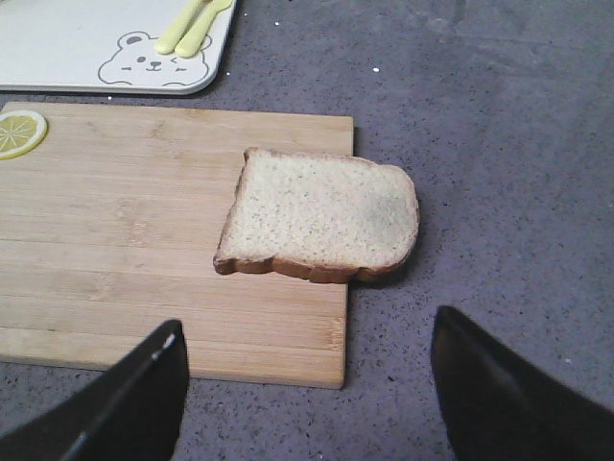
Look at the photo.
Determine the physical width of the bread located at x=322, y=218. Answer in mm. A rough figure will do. 135 mm.
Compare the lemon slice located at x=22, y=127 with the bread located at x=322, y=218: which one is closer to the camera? The bread.
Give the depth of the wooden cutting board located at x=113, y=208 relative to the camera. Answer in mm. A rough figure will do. 369 mm.
